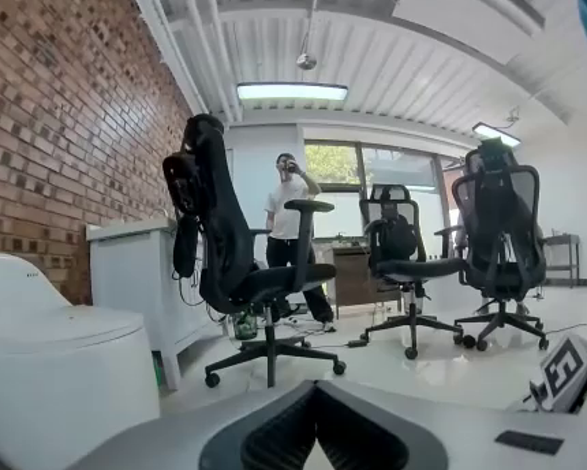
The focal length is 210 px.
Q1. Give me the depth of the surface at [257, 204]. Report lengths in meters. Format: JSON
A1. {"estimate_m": 2.814}

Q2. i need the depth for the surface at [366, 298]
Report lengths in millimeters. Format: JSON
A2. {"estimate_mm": 1999}

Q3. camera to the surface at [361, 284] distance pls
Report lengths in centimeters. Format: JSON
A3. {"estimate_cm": 203.0}

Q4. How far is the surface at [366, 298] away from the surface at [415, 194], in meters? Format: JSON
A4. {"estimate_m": 2.347}

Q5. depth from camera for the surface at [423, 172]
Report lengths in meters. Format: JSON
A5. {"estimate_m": 3.395}

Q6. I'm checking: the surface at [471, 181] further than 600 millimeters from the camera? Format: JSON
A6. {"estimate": true}

